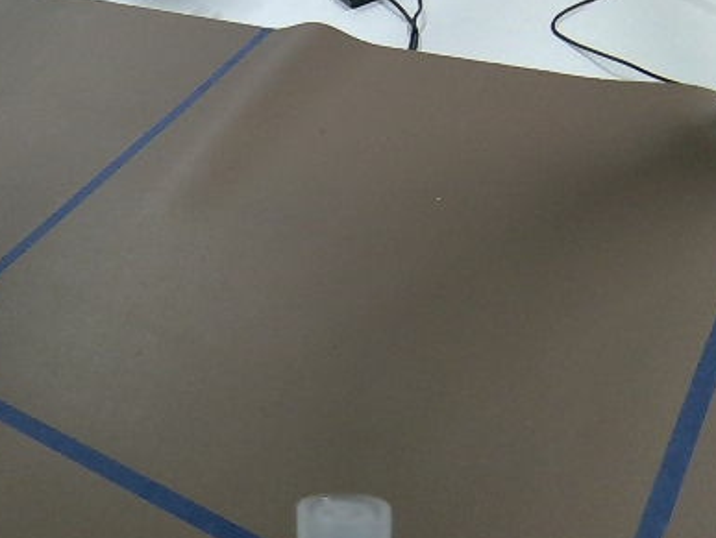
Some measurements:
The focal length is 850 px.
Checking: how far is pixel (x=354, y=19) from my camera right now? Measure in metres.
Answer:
0.931
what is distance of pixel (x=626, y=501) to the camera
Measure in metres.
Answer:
0.372
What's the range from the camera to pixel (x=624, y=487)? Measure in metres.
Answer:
0.378
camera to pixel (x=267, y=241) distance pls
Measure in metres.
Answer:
0.518
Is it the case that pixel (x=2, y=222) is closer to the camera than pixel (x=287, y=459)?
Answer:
Nope
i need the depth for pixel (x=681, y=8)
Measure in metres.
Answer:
0.870
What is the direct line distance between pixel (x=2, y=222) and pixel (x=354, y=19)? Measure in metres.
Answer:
0.499
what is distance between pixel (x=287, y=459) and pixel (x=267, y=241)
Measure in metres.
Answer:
0.159
